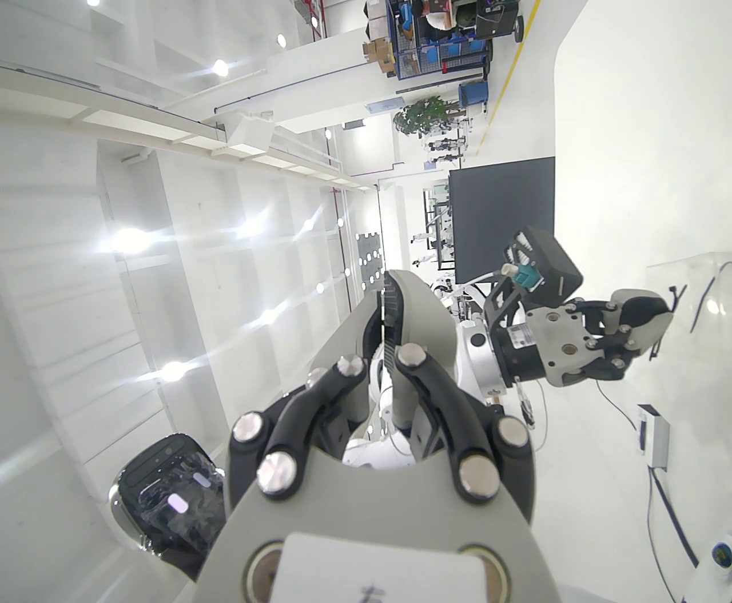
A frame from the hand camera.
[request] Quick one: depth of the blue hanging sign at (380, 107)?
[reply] approximately 4.776 m
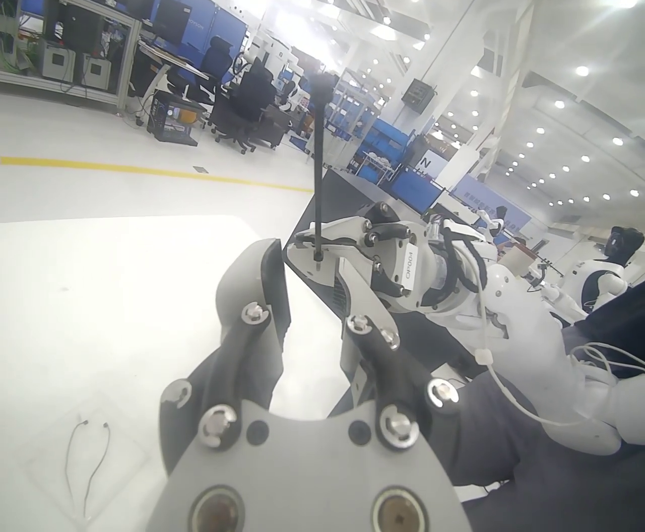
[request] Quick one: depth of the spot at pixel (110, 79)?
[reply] approximately 2.216 m
